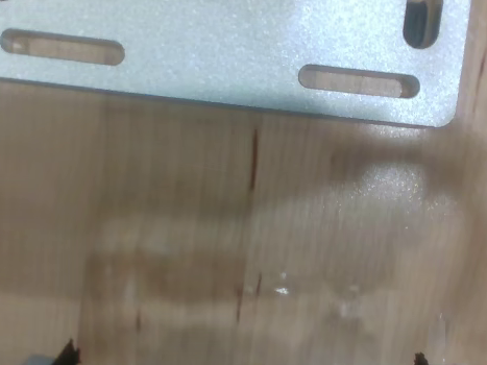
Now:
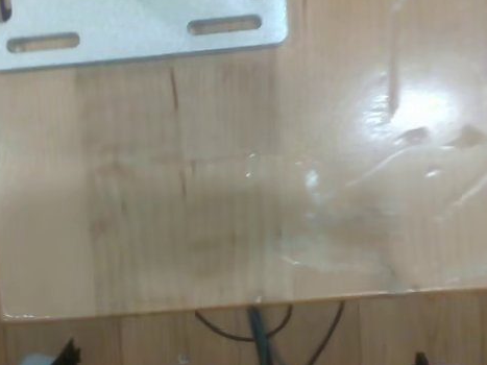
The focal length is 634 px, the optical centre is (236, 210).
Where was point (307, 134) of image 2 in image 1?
[442, 269]
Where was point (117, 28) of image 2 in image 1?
[186, 49]
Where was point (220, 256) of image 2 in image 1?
out of view
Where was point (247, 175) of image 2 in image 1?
[340, 313]
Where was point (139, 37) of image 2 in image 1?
[218, 70]
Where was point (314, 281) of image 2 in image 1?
out of view
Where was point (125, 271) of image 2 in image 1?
out of view
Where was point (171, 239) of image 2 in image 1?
out of view
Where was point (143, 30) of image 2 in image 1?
[227, 61]
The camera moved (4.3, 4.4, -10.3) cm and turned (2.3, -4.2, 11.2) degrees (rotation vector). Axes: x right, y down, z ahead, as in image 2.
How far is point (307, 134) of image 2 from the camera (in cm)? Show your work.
In image 1: (442, 269)
Lens distortion: small
Corrected for the turn = (442, 269) rotated by (-2.3, 4.2, -11.2) degrees = (506, 249)
Shift in x = 506 - 307 = 199 px
Pixels from centre = 506 - 236 = 270 px
Depth = (focal length * move right - pixels from centre * move ahead) / shift = (634 * 4.3 - 270 * (-10.3)) / 199 = (2726.2 - (-2781)) / 199 = 5507.2 / 199 = 27.7 cm
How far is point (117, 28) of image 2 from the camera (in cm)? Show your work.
In image 1: (186, 49)
Lens distortion: small
Corrected for the turn = (186, 49) rotated by (-2.3, 4.2, -11.2) degrees = (205, 84)
Shift in x = 205 - 117 = 88 px
Pixels from centre = 205 - 236 = -31 px
Depth = (focal length * move right - pixels from centre * move ahead) / shift = (634 * 4.3 - (-31) * (-10.3)) / 88 = (2726.2 - 319.3) / 88 = 2406.9 / 88 = 27.4 cm
